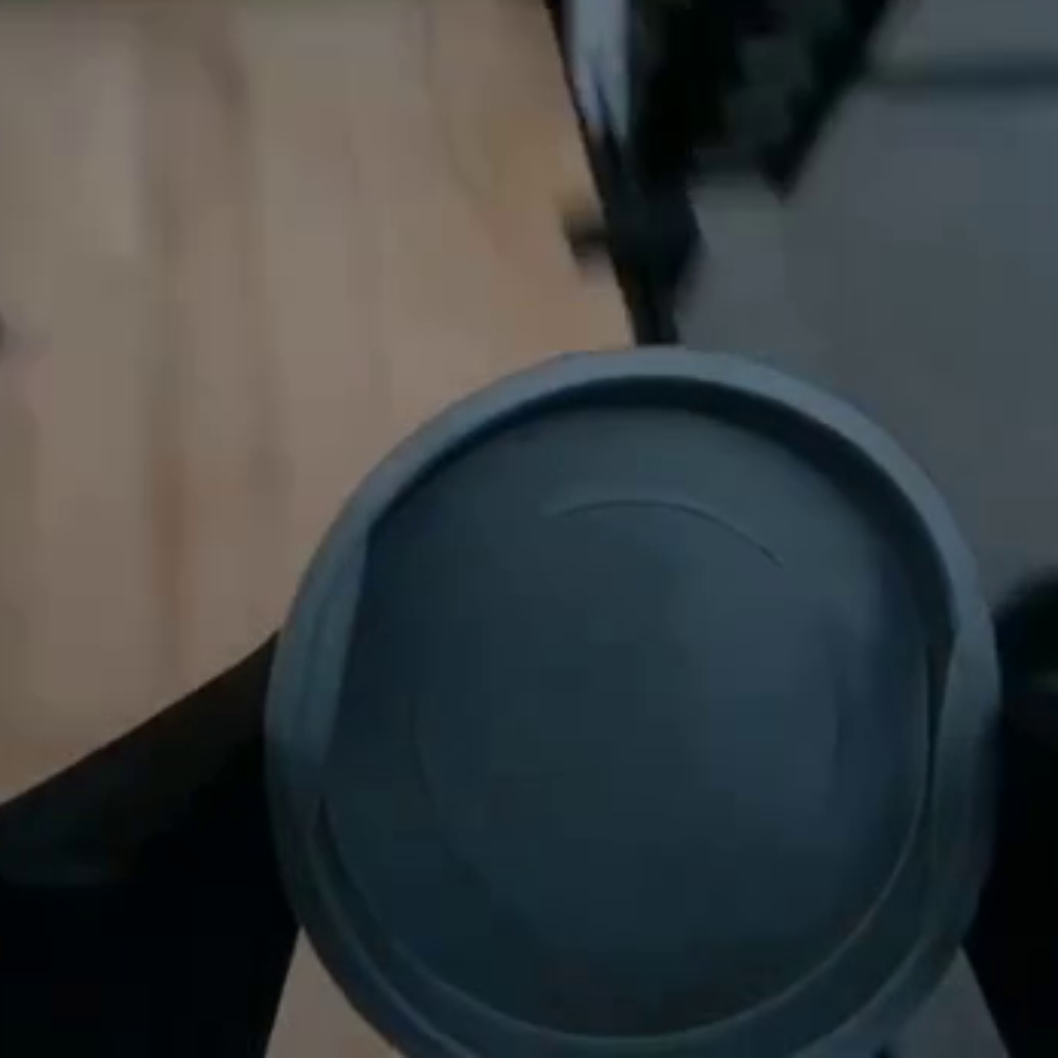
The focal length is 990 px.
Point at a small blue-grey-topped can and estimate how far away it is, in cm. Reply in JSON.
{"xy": [638, 687], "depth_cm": 9.4}
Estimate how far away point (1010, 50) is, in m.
1.639
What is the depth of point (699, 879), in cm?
9.3
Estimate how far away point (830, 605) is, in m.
0.095
